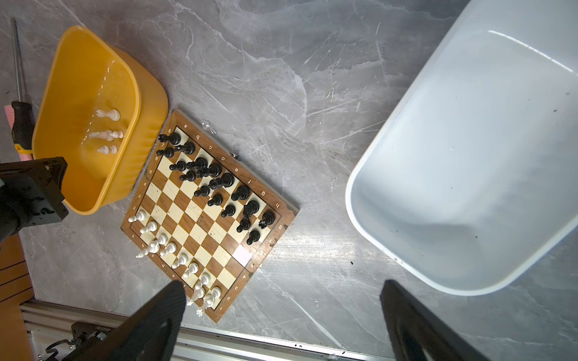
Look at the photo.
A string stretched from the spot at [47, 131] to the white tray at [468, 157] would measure 24.1 inches.
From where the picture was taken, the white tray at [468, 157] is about 8.9 inches away.
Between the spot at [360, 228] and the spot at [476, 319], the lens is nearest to the spot at [360, 228].
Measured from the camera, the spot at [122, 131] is 14.0 inches away.
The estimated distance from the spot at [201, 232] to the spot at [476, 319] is 15.1 inches.
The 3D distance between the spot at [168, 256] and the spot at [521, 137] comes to 19.7 inches.
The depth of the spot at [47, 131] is 13.2 inches.
